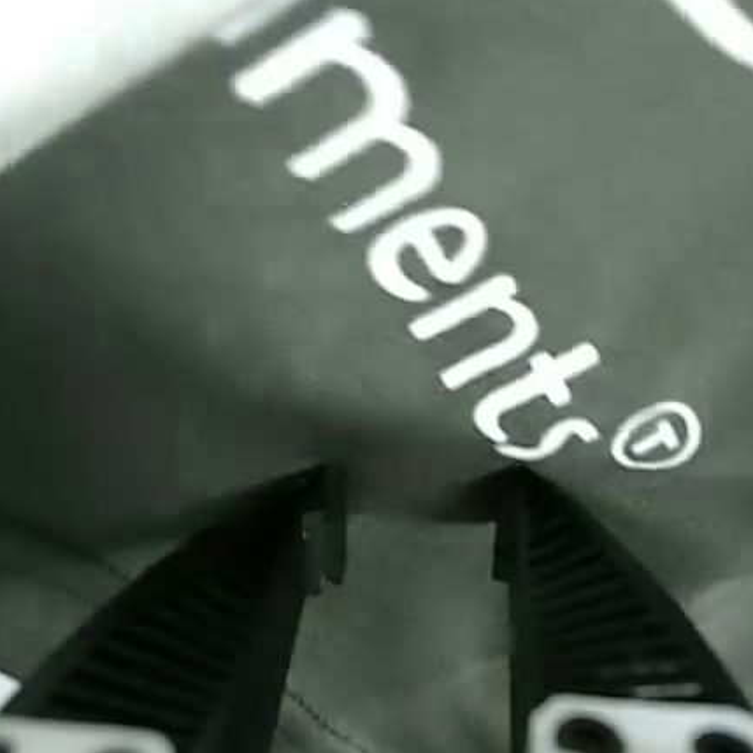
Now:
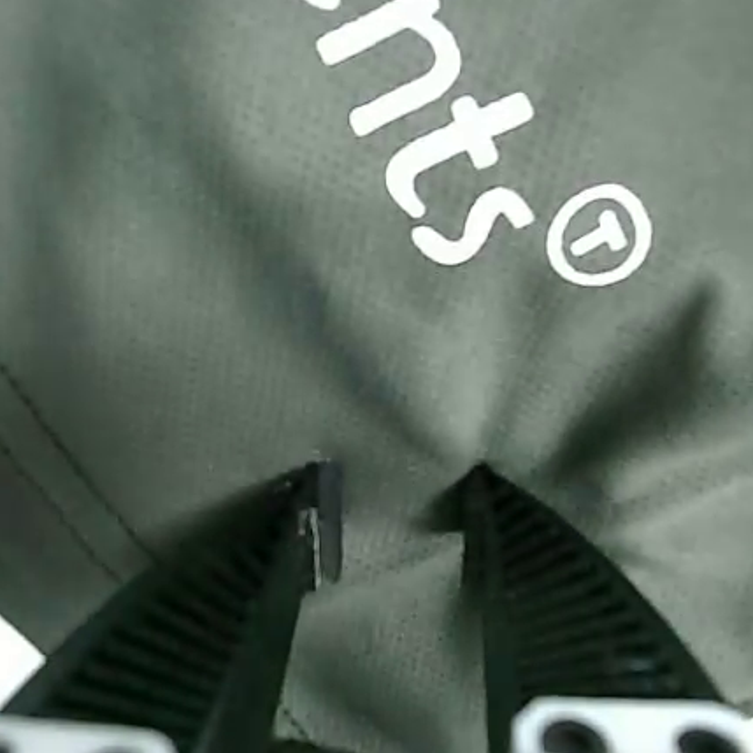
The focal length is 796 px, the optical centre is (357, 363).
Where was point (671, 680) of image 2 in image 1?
on the gripper
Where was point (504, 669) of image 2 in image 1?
on the gripper
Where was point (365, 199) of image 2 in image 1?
[440, 407]
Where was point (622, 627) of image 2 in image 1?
on the gripper
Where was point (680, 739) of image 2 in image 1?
on the gripper
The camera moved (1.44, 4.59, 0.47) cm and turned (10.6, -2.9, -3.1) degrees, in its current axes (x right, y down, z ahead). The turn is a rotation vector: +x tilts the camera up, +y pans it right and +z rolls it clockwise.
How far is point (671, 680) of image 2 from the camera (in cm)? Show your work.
Same point in image 1: it moves with the camera, so can't triangulate
Depth by eye ~ 8.4 cm
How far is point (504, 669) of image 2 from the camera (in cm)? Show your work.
Same point in image 1: it moves with the camera, so can't triangulate
Depth by eye ~ 8.7 cm
